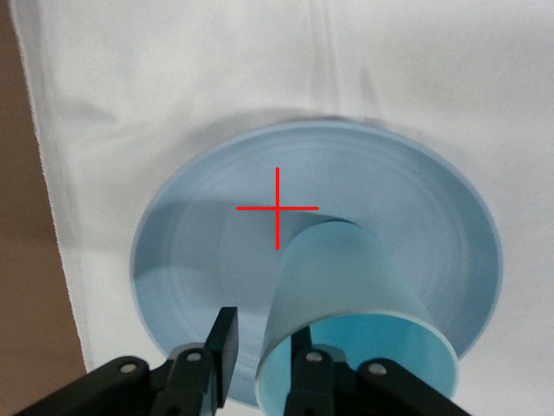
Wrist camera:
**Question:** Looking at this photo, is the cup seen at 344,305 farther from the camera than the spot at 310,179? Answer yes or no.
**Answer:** no

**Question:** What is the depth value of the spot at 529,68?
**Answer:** ~0.16 m

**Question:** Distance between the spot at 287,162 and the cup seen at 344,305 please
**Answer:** ~0.08 m

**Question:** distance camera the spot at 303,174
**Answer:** ~0.18 m

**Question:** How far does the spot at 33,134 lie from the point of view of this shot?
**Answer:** ~0.19 m

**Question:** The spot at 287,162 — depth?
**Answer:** ~0.18 m

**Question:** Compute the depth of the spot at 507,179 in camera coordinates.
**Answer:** ~0.18 m

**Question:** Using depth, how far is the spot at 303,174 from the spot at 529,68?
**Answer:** ~0.11 m

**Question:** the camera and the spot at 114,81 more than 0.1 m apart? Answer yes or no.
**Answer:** yes

